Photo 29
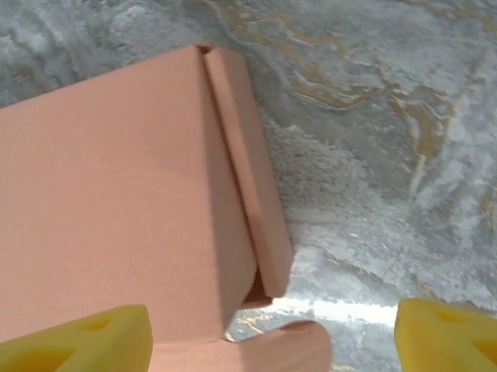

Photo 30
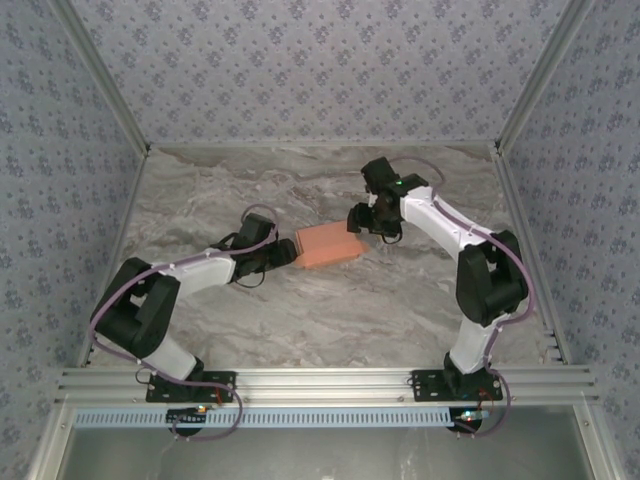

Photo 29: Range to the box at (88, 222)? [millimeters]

The box at (88, 222) sits about 144 millimetres away.

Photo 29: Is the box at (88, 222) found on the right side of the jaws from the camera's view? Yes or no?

No

